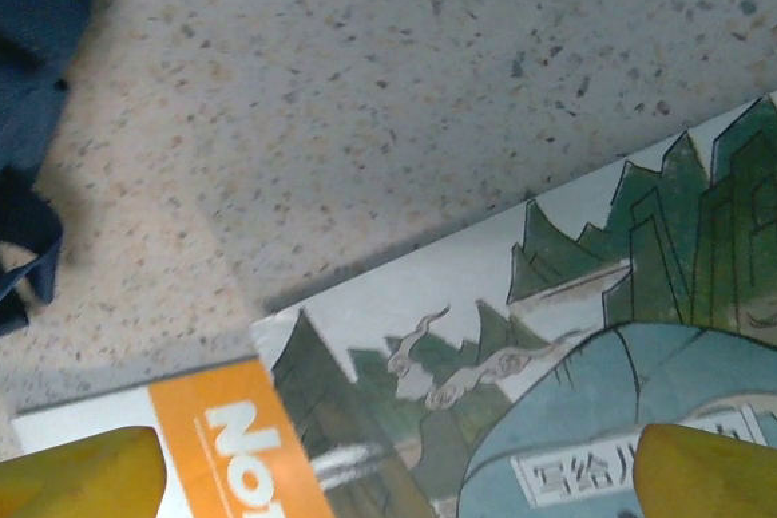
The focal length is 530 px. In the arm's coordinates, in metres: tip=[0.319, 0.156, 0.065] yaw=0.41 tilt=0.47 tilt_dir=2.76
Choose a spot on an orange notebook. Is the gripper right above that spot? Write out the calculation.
Orange notebook: pixel (248, 467)
Spot straight below the gripper: (459, 364)
Gap right in the image: about -0.071 m
Gap up in the image: about -0.043 m
Image right, in the arm's axes = (cos(yaw), sin(yaw)) = (cos(0.41), sin(0.41)) = (0.917, 0.399)
Image up, in the arm's axes = (-sin(yaw), cos(yaw)) = (-0.399, 0.917)
Move = gap right * image right + gap up * image up = -0.071 * (0.917, 0.399) + (-0.043) * (-0.399, 0.917) = (-0.048, -0.068) m
Goal = tip + move = (0.319, 0.156) + (-0.048, -0.068) = (0.271, 0.088) m
Distance to move = sqrt((-0.048)^2 + (-0.068)^2) = 0.083 m
Lined up (within 0.02 m)? 0.083 >= 0.02, so no
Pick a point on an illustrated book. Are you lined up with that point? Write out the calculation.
Illustrated book: pixel (589, 374)
Spot straight below the gripper: (459, 364)
Gap right in the image: about 0.032 m
Gap up in the image: about 0.001 m
Image right, in the arm's axes = (cos(yaw), sin(yaw)) = (cos(0.41), sin(0.41)) = (0.917, 0.399)
Image up, in the arm's axes = (-sin(yaw), cos(yaw)) = (-0.399, 0.917)
Move = gap right * image right + gap up * image up = 0.032 * (0.917, 0.399) + 0.001 * (-0.399, 0.917) = (0.029, 0.014) m
Goal = tip + move = (0.319, 0.156) + (0.029, 0.014) = (0.348, 0.170) m
Distance to move = sqrt(0.029^2 + 0.014^2) = 0.032 m
Lined up (within 0.02 m)? 0.032 >= 0.02, so no
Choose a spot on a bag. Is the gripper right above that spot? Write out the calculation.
Bag: pixel (14, 12)
Spot straight below the gripper: (459, 364)
Gap right in the image: about -0.115 m
Gap up in the image: about 0.095 m
Image right, in the arm's axes = (cos(yaw), sin(yaw)) = (cos(0.41), sin(0.41)) = (0.917, 0.399)
Image up, in the arm's axes = (-sin(yaw), cos(yaw)) = (-0.399, 0.917)
Move = gap right * image right + gap up * image up = -0.115 * (0.917, 0.399) + 0.095 * (-0.399, 0.917) = (-0.143, 0.041) m
Goal = tip + move = (0.319, 0.156) + (-0.143, 0.041) = (0.176, 0.197) m
Distance to move = sqrt((-0.143)^2 + 0.041^2) = 0.149 m
Lined up (within 0.02 m)? 0.149 >= 0.02, so no
